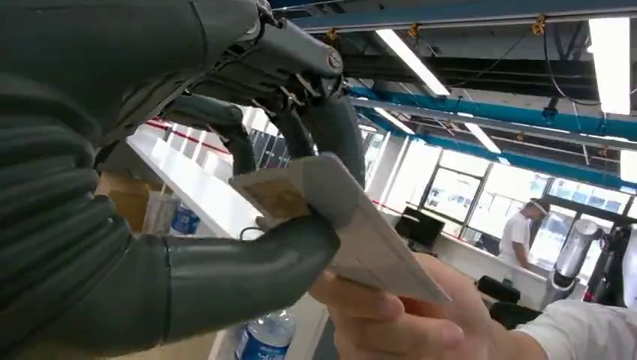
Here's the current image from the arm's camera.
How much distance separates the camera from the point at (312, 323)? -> 45.5 cm.
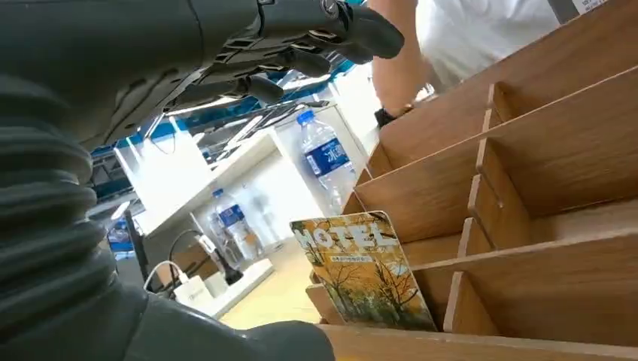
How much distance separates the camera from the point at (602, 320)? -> 9.3 cm.
